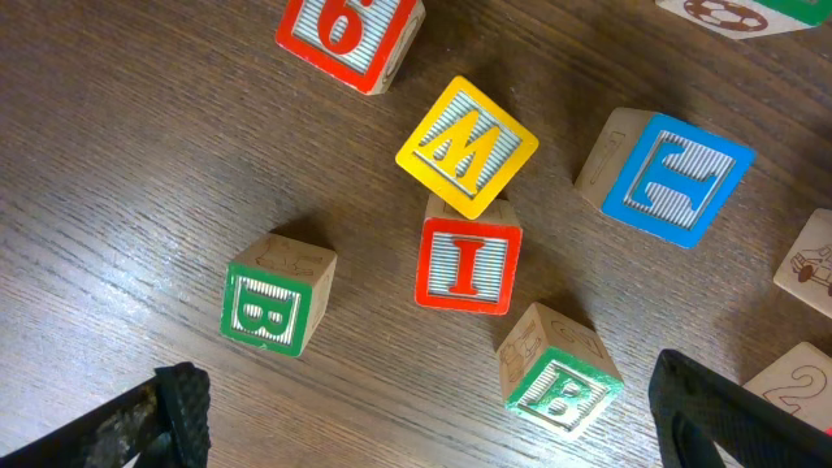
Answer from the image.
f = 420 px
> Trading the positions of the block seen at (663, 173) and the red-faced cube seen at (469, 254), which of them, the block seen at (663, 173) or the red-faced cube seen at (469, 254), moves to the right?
the red-faced cube
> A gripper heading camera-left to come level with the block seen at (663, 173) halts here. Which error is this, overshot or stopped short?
overshot
